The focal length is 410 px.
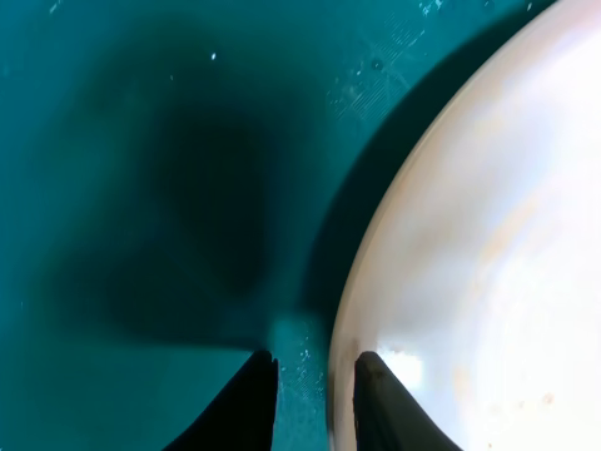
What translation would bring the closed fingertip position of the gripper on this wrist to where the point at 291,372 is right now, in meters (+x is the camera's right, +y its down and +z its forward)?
(-0.005, 0.004, 0.010)

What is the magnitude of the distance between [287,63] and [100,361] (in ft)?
0.273

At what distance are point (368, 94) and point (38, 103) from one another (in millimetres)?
70

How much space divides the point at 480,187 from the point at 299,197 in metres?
0.043

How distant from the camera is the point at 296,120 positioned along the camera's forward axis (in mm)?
90

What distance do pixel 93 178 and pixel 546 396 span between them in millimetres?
129

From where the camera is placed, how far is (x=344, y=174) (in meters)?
0.093

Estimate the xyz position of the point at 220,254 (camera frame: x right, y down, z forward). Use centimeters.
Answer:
(-1.9, 0.7, 9.6)

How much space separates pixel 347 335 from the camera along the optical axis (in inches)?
3.99

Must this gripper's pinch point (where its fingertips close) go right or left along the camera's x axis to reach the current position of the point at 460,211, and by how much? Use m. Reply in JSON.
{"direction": "right", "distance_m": 0.035}

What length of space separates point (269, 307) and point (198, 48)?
0.060 m

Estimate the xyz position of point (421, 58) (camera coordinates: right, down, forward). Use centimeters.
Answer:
(2.6, -3.7, 8.8)

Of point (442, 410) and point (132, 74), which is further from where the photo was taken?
point (442, 410)

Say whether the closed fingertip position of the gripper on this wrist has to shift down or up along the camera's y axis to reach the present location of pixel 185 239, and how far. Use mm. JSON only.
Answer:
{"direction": "up", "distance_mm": 31}

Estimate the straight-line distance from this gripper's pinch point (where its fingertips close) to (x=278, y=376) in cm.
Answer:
1.4

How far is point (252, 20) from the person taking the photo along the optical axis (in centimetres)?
8.4

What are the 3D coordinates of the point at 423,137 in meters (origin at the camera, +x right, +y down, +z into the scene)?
(0.028, -0.020, 0.093)

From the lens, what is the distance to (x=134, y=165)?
0.296 feet

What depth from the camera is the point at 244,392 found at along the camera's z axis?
2.82 inches

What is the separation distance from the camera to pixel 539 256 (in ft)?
0.328

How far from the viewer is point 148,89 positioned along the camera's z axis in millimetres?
87

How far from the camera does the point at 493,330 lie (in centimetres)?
10.3

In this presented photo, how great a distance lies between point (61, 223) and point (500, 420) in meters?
0.122
